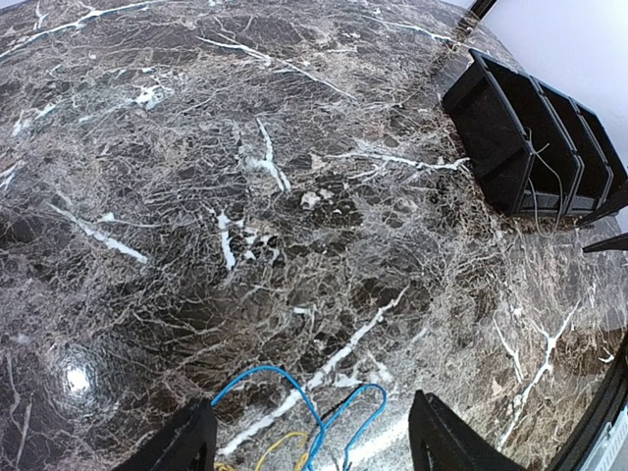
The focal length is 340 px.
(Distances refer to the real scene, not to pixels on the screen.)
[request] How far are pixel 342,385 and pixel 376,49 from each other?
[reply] Around 14.5 inches.
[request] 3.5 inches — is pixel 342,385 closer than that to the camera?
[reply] No.
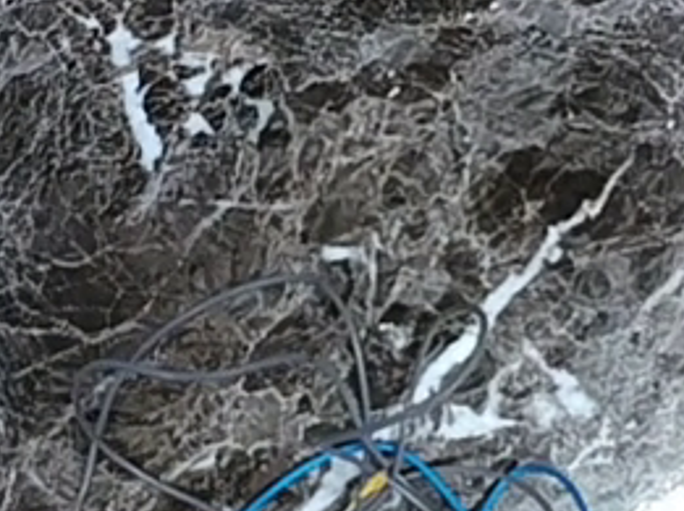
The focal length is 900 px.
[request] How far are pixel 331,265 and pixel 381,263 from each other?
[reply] Around 0.5 inches.
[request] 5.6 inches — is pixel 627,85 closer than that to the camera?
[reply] No.
